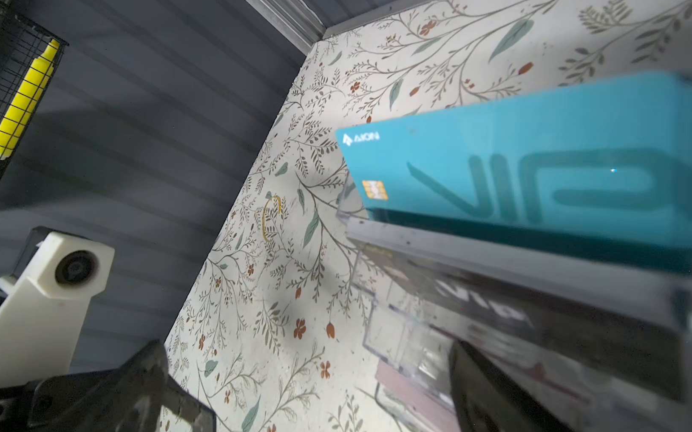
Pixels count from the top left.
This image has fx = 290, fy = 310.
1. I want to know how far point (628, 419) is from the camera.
12.7 cm
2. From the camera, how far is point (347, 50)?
38.2 cm
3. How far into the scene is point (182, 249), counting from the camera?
50.4 cm
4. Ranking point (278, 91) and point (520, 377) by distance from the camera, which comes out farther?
point (278, 91)
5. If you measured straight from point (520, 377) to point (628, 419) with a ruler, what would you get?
3.4 cm
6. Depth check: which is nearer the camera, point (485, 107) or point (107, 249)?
point (485, 107)
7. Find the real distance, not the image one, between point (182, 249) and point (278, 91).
33.4 cm
